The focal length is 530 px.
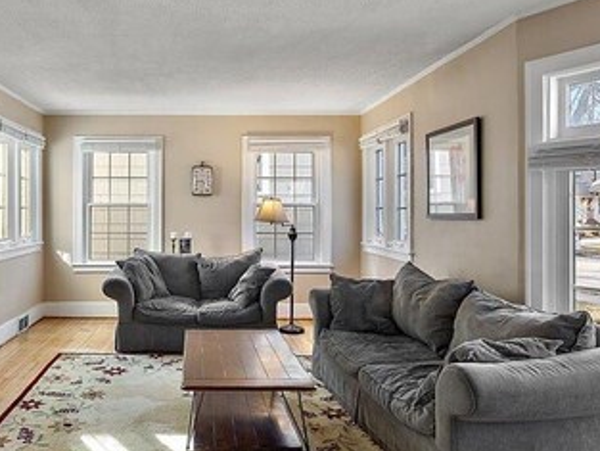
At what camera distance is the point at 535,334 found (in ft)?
8.81

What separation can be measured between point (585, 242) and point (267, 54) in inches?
94.6

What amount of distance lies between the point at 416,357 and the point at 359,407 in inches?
17.6

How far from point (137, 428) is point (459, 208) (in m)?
2.74

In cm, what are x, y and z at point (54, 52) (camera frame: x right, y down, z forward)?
(-185, -130, 367)

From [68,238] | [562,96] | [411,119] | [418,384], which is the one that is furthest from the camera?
[68,238]

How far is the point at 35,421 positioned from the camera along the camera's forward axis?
9.81 ft

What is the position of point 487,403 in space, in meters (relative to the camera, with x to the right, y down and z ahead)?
(0.68, 0.67, 2.16)

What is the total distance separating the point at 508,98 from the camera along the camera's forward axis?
358cm

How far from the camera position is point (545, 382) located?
2.23 meters

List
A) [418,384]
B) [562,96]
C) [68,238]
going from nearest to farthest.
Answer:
1. [418,384]
2. [562,96]
3. [68,238]

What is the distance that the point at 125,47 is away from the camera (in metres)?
3.63

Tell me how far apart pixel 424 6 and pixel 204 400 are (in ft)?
8.90

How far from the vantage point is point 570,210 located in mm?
3373

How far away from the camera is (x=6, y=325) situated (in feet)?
15.5

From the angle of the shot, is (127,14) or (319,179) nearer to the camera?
(127,14)

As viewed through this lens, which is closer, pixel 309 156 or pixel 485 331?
pixel 485 331

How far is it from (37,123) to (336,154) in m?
3.55

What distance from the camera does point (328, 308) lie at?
4060mm

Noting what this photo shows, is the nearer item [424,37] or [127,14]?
[127,14]

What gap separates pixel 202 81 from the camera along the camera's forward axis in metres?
4.72

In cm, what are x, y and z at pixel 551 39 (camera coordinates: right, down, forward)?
(140, -107, 334)

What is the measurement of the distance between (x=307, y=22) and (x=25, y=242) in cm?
383
